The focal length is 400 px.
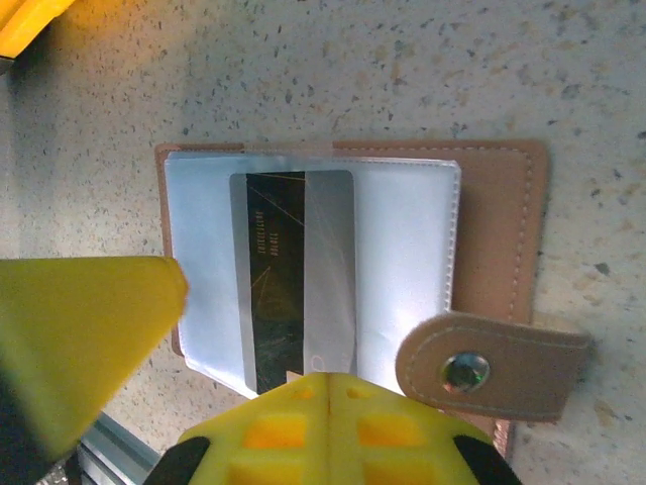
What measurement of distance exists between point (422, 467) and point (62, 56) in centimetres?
29.3

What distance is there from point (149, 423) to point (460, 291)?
0.23m

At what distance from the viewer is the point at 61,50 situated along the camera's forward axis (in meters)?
0.24

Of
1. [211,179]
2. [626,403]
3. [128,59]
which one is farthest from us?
[128,59]

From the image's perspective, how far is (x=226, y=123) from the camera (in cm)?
15.7

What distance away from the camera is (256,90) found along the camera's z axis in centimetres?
14.4

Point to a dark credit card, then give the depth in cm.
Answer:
(293, 273), 13.5 cm

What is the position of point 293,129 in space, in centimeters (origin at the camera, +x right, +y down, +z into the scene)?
(-1.1, -4.0, 13.6)

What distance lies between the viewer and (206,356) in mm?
180

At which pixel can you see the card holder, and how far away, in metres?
(499,222), 0.099 metres

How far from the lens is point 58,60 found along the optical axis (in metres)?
0.24

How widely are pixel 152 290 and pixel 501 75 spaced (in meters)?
0.10

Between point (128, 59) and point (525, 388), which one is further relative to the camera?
point (128, 59)

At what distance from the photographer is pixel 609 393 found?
91 millimetres

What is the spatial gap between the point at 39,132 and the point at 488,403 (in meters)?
0.33

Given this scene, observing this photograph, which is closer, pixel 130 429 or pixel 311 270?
pixel 311 270

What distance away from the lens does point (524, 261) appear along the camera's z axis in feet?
0.32

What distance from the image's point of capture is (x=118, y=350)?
0.247ft

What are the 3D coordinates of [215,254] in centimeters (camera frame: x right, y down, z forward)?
(-4.6, 0.3, 16.6)

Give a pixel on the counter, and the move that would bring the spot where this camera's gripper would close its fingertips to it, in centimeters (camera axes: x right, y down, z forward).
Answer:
(404, 61), offset (2.1, -8.6, 1.5)
